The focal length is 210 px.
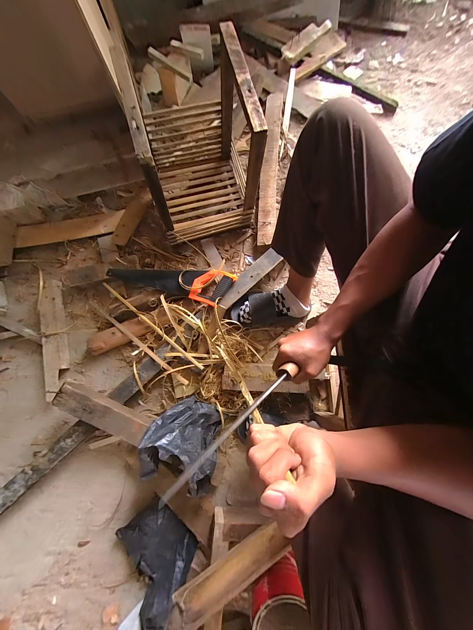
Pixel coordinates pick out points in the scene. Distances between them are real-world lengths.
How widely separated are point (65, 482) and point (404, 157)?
1.752 meters

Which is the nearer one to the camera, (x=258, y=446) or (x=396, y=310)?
(x=258, y=446)

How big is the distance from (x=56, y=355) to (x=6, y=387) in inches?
8.42

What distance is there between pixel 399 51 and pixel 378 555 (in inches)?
73.22

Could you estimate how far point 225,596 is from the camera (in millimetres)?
456

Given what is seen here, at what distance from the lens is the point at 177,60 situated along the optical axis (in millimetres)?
798

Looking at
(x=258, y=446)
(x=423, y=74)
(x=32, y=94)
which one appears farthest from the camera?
(x=423, y=74)

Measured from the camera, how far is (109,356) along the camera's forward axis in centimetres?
72.0

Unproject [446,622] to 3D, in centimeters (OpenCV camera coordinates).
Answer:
(21.9, 32.1, 22.2)

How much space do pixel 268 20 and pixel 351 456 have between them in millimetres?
1417

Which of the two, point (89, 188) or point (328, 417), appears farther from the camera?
point (89, 188)

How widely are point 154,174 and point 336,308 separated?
0.466m

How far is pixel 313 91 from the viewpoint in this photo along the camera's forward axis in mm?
908

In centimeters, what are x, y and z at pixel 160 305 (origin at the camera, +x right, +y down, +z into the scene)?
(-25.4, -3.2, 71.0)

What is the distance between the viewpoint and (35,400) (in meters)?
0.705

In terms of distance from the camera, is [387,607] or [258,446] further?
[387,607]

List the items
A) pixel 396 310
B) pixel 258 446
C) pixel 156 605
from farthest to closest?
pixel 156 605
pixel 396 310
pixel 258 446

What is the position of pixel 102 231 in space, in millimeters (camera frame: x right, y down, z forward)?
(-505, -314, 800)

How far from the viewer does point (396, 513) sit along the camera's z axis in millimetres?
288

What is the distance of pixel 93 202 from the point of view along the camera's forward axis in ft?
2.765

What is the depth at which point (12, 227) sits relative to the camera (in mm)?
784

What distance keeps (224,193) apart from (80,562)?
1.232 meters

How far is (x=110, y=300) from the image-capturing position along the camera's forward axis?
76.4 cm
